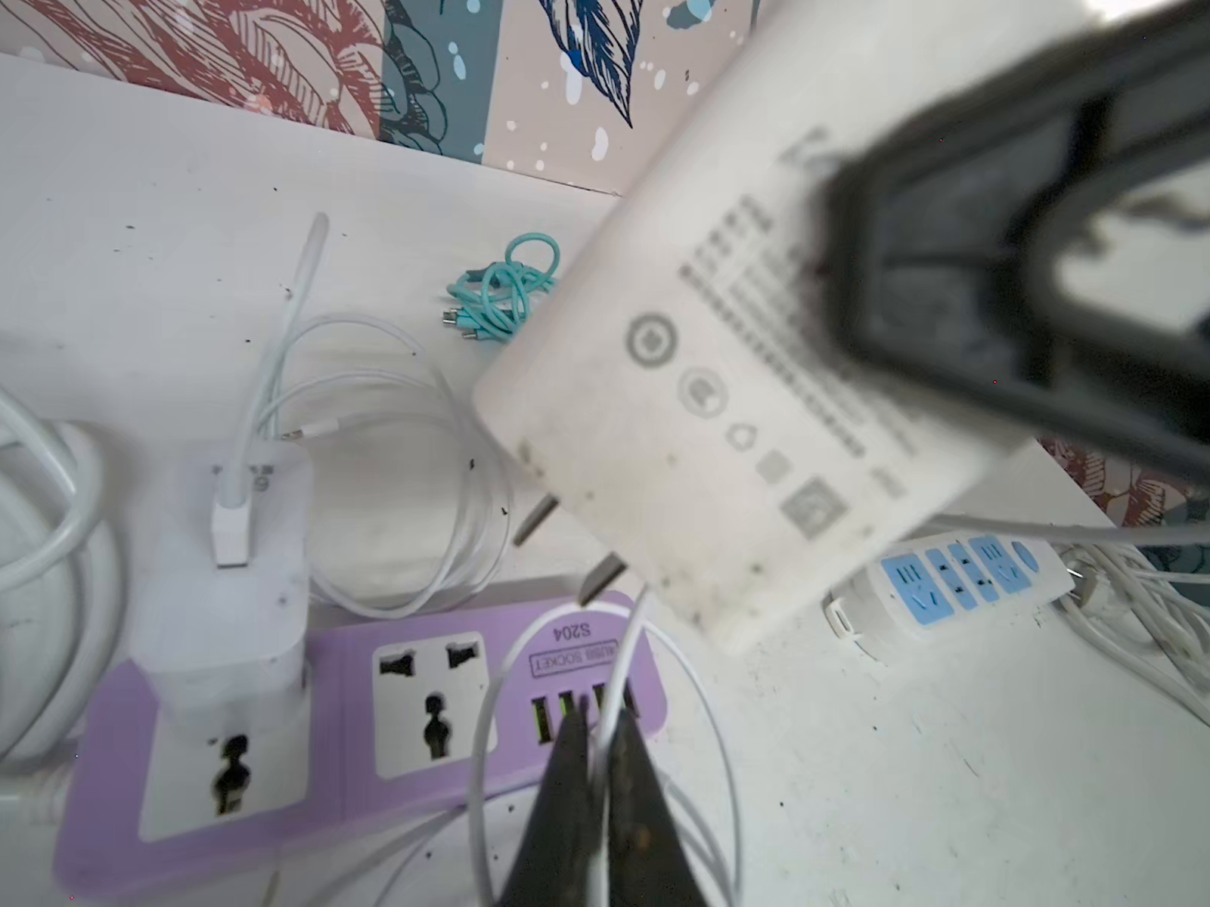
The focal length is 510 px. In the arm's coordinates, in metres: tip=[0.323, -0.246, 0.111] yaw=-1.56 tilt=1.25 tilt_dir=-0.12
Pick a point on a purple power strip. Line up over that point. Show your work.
Purple power strip: pixel (106, 864)
Spot straight below the gripper: (594, 731)
Error right in the image ≈ -0.085 m
Error up in the image ≈ -0.014 m
Image right, in the arm's axes = (cos(yaw), sin(yaw)) = (cos(-1.56), sin(-1.56)) = (0.011, -1.000)
Image up, in the arm's axes = (-sin(yaw), cos(yaw)) = (1.000, 0.011)
Move = error right × image right + error up × image up = -0.085 × (0.011, -1.000) + (-0.014) × (1.000, 0.011) = (-0.015, 0.085) m
Goal = tip + move = (0.323, -0.246) + (-0.015, 0.085) = (0.308, -0.161) m
Length of the move = √((-0.015)² + 0.085²) = 0.086 m
Lined up before moving (within 0.02 m)? 0.086 ≥ 0.02, so no
